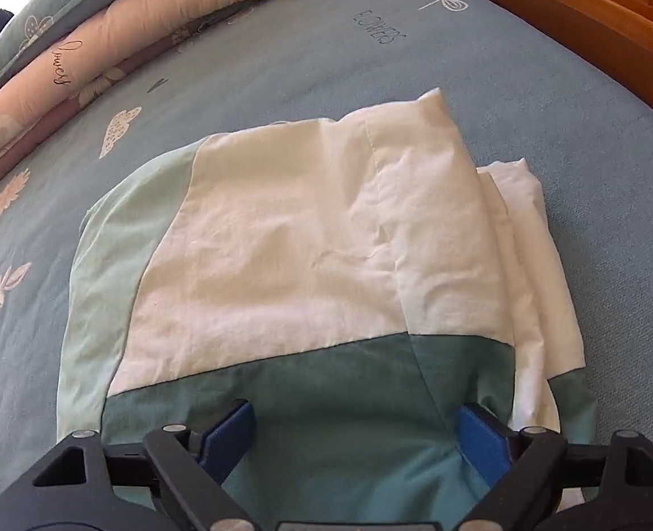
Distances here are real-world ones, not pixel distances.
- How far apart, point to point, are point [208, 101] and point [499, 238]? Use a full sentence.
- The distance separating point [208, 101] and point [499, 238] is roughly 42.0 centimeters.
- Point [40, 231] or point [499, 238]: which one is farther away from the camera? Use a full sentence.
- Between point [40, 231] and point [499, 238], the more distant from the lens is point [40, 231].
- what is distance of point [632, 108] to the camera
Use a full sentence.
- Point [632, 108] sits 23.5 centimeters from the camera.
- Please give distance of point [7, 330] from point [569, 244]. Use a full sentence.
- Between point [7, 330] and point [569, 244], the distance is 54.3 centimeters.
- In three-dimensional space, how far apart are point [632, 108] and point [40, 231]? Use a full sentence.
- distance from point [632, 108] to point [40, 231] is roughly 66.4 centimeters
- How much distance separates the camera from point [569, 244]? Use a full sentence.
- The camera depth at point [569, 244] is 19.6 centimeters.
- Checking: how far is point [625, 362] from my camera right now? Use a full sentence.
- The camera's distance to point [625, 362] comes out to 15.0 centimeters.
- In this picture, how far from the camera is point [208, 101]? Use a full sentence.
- The camera depth at point [208, 101] is 47.1 centimeters.
